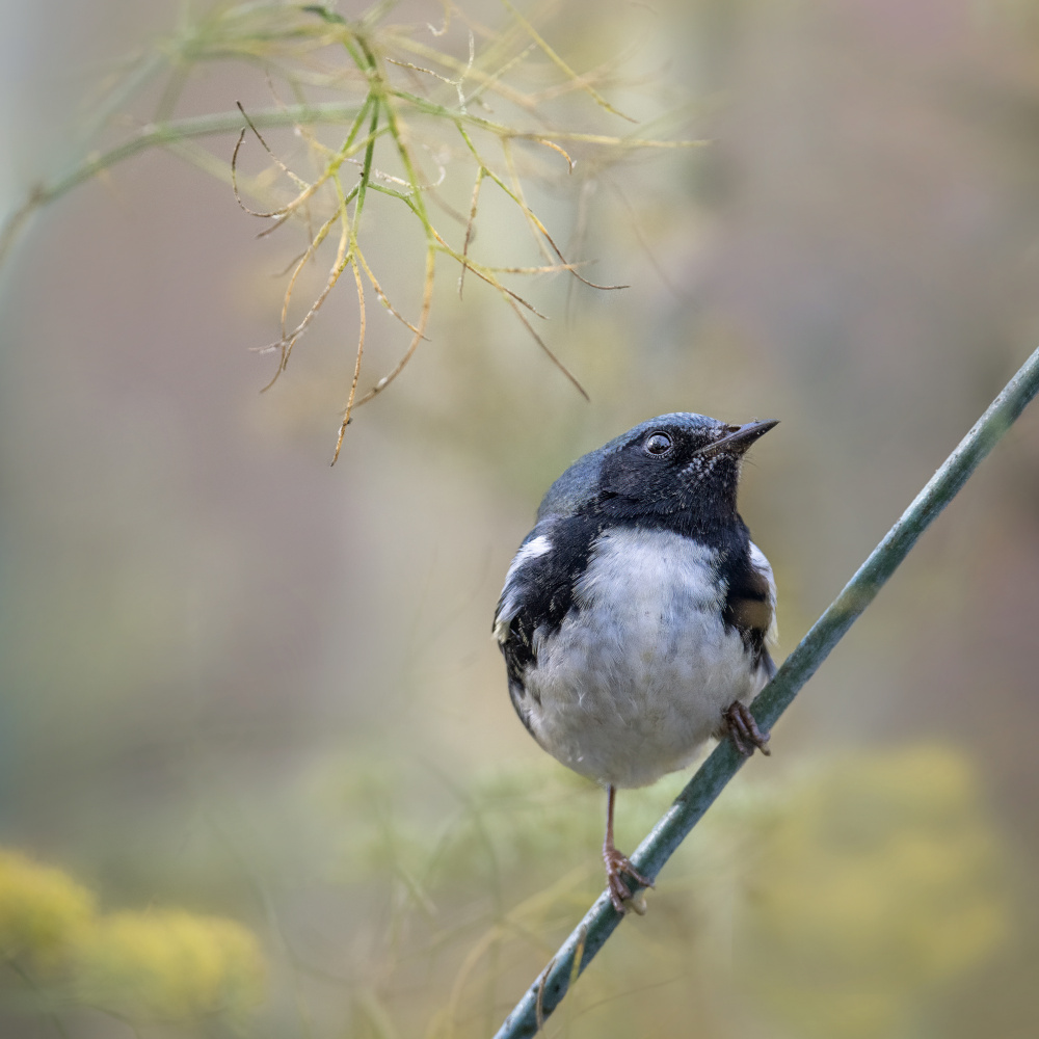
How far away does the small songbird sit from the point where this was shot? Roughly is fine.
242 millimeters
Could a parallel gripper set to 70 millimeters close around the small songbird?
yes
